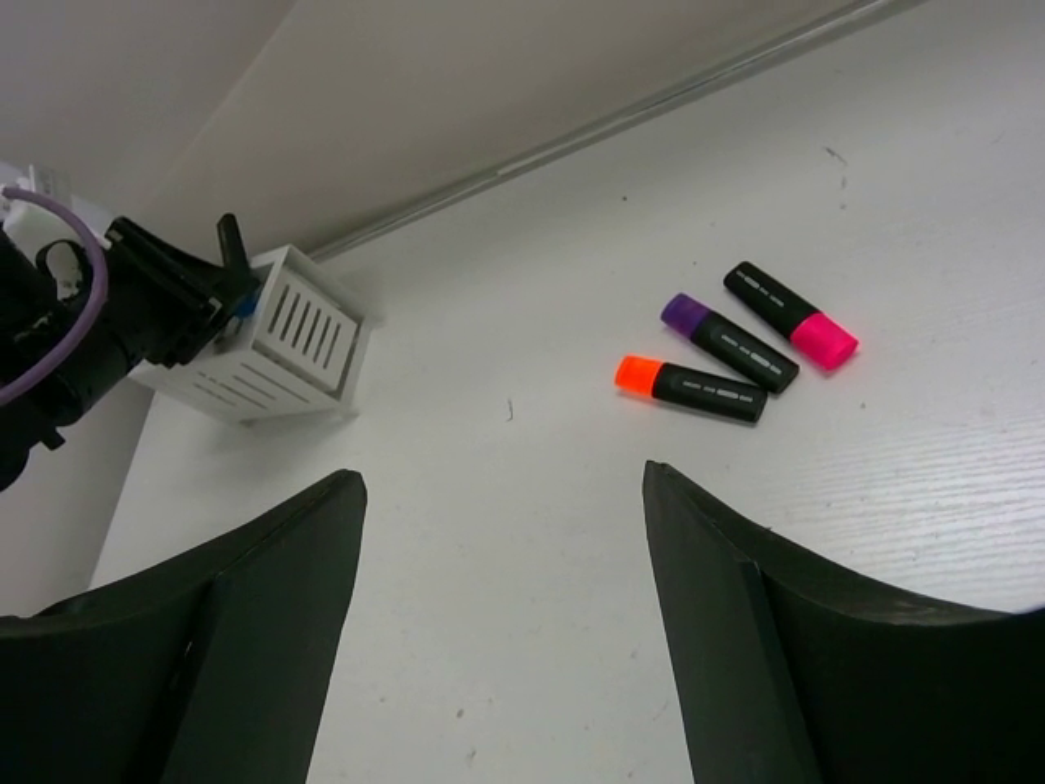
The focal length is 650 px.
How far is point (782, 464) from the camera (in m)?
0.393
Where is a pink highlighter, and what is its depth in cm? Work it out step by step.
Position in the image: (774, 302)
Edges: (777, 330), (801, 299)
Apparent size = √((801 - 777)² + (330 - 299)²) = 39 px
True size ≈ 2.4 cm
Distance from the camera = focal length · true size / apparent size = 650 · 2.4 / 39 = 40.0 cm
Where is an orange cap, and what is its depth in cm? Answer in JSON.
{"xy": [637, 374], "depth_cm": 45.5}
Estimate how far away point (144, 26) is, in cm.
58.0
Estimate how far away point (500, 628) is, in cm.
44.1
